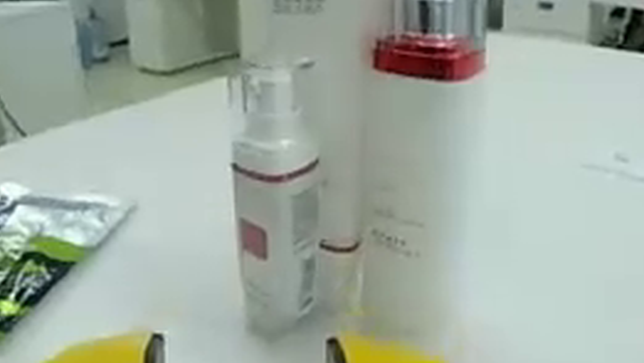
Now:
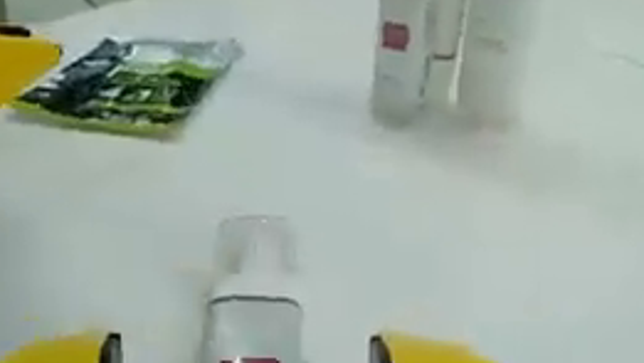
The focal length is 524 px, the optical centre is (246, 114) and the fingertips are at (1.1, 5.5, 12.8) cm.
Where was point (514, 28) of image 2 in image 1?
[429, 208]
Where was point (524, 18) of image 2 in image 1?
[444, 189]
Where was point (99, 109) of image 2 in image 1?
out of view
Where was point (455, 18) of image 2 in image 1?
[351, 197]
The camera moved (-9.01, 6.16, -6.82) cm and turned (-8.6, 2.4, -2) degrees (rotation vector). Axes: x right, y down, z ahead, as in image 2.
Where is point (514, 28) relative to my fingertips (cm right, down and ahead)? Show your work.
Match in image 1: (429, 208)
Lens distortion: too large to triangulate
Depth: about 26.4 cm
Right of the camera: about 15.0 cm
Down from the camera: about -4.8 cm
Offset = (right, down, depth) - fingertips = (15.0, -4.8, 26.4) - (1.1, 5.5, 12.8) = (13.9, -10.3, 13.6) cm
Between the fingers? no
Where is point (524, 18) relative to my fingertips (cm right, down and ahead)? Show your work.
Match in image 1: (444, 189)
Lens distortion: too large to triangulate
Depth: about 26.1 cm
Right of the camera: about 15.6 cm
Down from the camera: about -5.4 cm
Offset = (right, down, depth) - fingertips = (15.6, -5.4, 26.1) - (1.1, 5.5, 12.8) = (14.5, -10.9, 13.3) cm
Between the fingers? no
